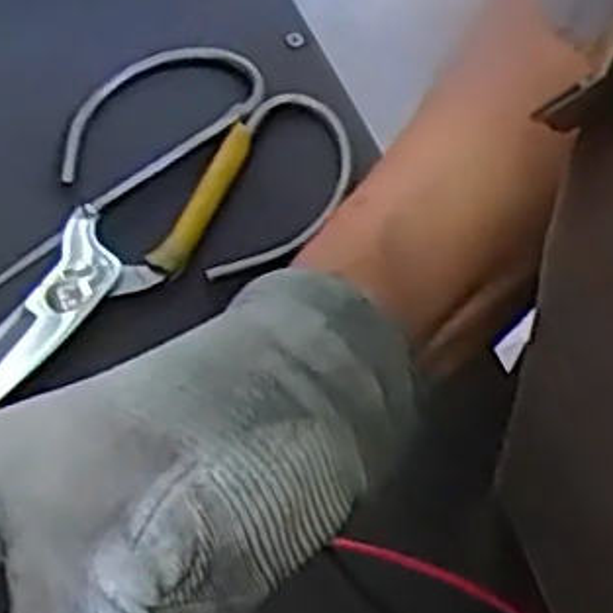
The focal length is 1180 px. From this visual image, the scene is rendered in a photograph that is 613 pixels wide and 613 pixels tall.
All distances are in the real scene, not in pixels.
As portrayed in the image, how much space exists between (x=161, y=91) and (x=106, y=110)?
2.4 centimetres

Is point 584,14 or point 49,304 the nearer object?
point 584,14

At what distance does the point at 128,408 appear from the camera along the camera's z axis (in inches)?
9.54

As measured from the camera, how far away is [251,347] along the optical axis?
0.847 feet

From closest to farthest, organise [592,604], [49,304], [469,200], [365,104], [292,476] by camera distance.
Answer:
[592,604] → [292,476] → [469,200] → [49,304] → [365,104]

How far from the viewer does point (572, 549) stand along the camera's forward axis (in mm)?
235

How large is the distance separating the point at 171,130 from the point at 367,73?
1.385m

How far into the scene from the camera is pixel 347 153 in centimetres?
44.8

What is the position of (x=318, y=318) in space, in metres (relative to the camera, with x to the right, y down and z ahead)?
(0.003, 0.003, 0.266)

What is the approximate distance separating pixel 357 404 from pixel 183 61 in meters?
0.247

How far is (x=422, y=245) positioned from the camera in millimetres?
298

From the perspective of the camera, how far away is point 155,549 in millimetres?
226

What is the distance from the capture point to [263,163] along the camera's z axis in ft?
1.450

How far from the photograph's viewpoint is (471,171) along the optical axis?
1.042 feet

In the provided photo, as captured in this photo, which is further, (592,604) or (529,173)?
(529,173)

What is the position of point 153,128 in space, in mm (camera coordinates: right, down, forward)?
(-59, -68, 454)

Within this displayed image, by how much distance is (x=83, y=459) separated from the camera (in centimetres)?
23.5

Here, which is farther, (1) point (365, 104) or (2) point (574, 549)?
(1) point (365, 104)

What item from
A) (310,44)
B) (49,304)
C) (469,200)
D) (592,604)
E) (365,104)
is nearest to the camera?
(592,604)

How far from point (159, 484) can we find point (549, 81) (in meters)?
0.169

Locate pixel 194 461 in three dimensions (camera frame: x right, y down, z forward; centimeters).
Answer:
(-2.2, 3.1, 23.4)

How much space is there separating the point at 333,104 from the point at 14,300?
14.5cm

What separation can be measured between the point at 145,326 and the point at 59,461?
172mm
